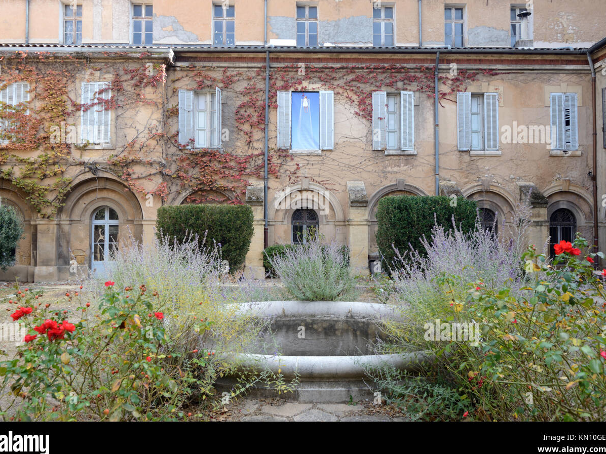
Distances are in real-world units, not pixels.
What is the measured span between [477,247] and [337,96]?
863cm

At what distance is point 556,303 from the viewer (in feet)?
7.47

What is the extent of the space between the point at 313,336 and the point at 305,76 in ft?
35.9

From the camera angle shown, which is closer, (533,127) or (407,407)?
(407,407)

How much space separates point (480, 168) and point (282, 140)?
22.1ft

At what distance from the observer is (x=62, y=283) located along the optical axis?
1194cm

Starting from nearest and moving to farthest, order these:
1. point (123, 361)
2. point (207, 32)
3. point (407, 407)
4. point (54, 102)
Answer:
point (123, 361), point (407, 407), point (54, 102), point (207, 32)

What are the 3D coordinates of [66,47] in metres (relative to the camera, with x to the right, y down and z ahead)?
(-7.40, -5.62, 12.39)

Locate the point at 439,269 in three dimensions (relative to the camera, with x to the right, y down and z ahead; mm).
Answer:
(1301, 400, 3795)

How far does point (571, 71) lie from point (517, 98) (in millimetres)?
2030

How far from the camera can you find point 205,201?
42.7 feet

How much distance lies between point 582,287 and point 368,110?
11380 mm

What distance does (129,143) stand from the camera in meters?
12.4

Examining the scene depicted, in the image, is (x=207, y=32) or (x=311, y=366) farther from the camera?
(x=207, y=32)

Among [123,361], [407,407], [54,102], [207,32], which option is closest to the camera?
[123,361]

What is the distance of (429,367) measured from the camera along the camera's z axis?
3.29 meters

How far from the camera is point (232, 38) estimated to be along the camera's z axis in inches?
589

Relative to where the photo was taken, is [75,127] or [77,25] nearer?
[75,127]

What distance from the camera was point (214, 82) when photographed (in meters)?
13.3

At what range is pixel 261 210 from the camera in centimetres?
1258

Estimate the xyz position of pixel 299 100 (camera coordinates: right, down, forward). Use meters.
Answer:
(-0.13, -4.32, 13.53)

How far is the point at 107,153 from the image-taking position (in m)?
12.5

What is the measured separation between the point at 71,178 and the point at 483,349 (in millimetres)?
13301
